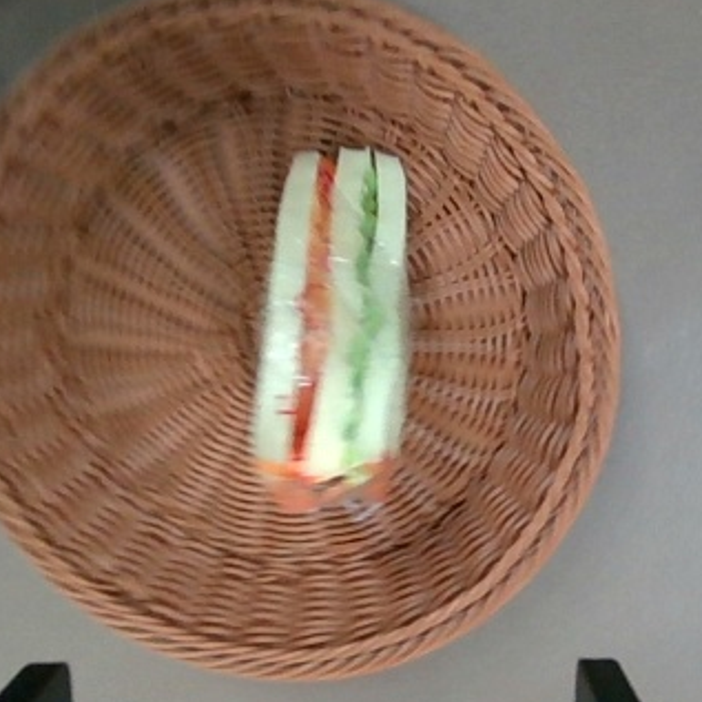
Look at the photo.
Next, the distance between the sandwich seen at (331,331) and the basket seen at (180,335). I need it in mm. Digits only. 129
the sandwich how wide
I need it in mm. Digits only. 52
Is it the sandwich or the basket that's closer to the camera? sandwich
